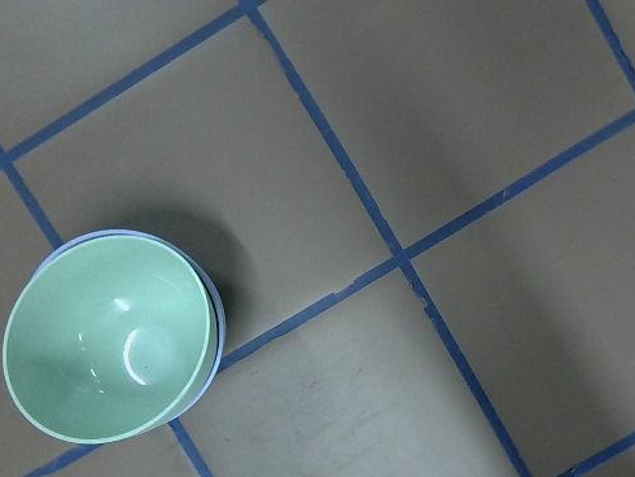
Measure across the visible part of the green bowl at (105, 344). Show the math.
True size ≈ 14.2 cm
Edge pixels: (27, 285), (197, 398)
Size in pixels = √((197 - 27)² + (398 - 285)²) = 204 px
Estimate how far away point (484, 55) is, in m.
0.478
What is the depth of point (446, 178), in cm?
49.4
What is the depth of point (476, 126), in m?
0.488
